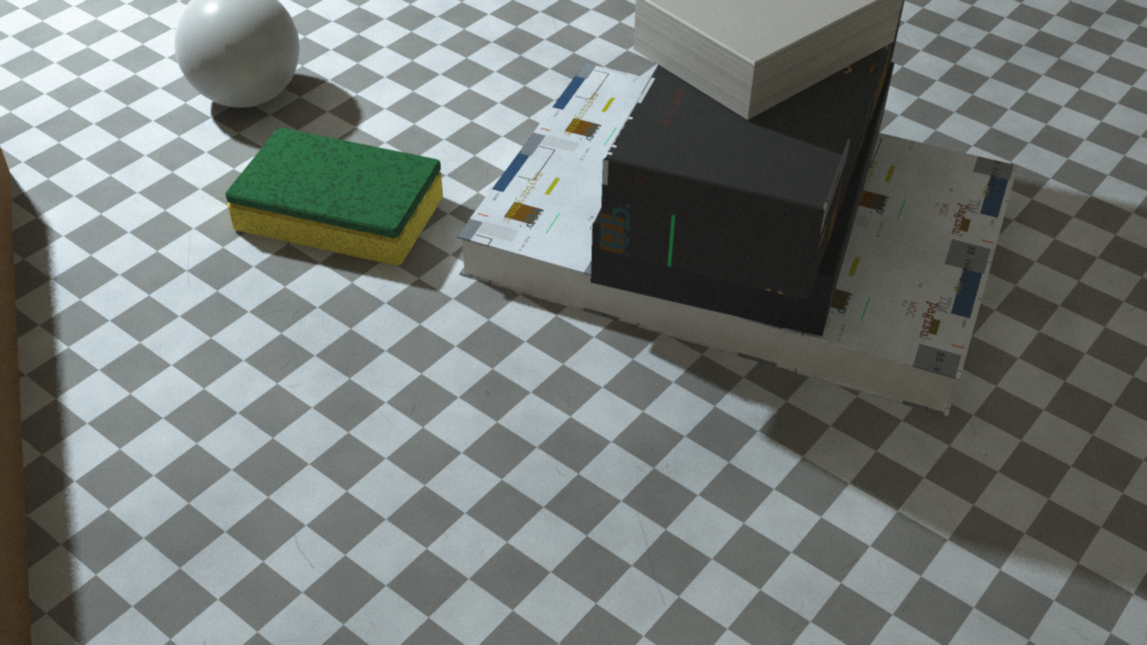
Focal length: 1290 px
the ball at x=237, y=49 distance to camera: 68 centimeters.
proximity winner the box at x=737, y=177 vs the surface at x=513, y=38: The box at x=737, y=177.
sensor-to-sponge at x=336, y=195 distance: 63 centimeters.
dist the box at x=737, y=177 to the ball at x=237, y=49: 31 centimeters.
the surface at x=860, y=149 depth estimate: 60 centimeters.
direct distance the surface at x=288, y=3–the sponge at x=336, y=195: 23 centimeters.
straight-line distance the surface at x=517, y=236 to the surface at x=860, y=149: 17 centimeters.
camera range to the surface at x=288, y=3: 81 centimeters.
